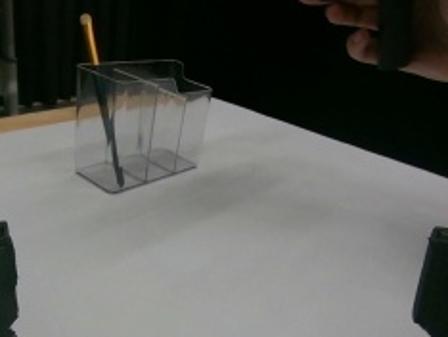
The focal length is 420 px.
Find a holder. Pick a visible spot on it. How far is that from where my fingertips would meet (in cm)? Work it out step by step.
Where the fingertips would meet: at (211, 254), depth: about 11.4 cm
Holder: at (144, 106), depth: about 36.0 cm
Ahead = object depth - fingertip depth = 36.0 - 11.4 = 24.6 cm
Right of the fingertips: about -3.7 cm
Down from the fingertips: about -11.2 cm
Total distance = sqrt(ahead^2 + right^2 + down^2) = sqrt(24.6^2 + (-3.7)^2 + (-11.2)^2) = 27.3 cm
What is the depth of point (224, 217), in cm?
37.8
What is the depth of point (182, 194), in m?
0.406
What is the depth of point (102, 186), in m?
0.386
